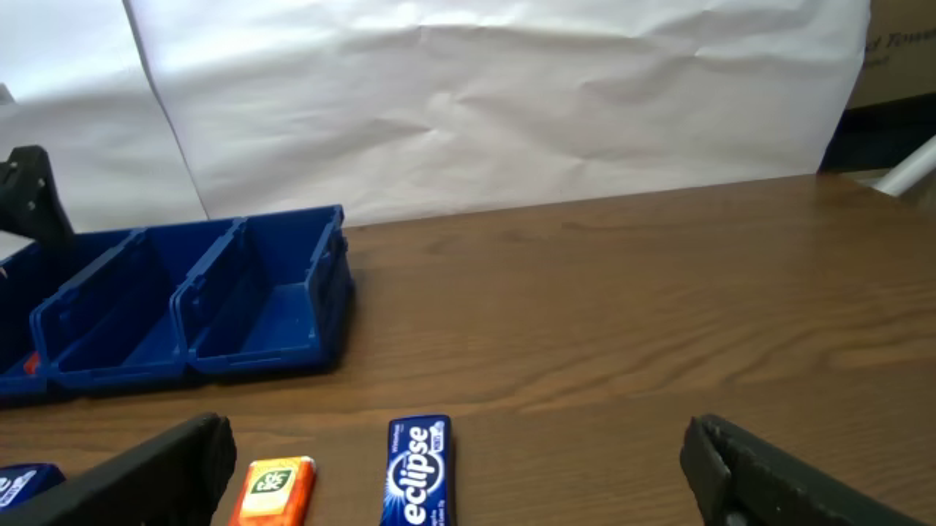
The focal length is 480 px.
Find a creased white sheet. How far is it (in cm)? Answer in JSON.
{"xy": [398, 108], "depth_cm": 54.9}
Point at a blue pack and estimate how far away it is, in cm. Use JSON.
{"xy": [420, 455], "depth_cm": 27.2}
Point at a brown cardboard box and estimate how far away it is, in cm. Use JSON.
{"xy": [898, 70], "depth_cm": 63.1}
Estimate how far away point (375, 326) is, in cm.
42.8
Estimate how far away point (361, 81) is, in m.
0.530
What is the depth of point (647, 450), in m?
0.289
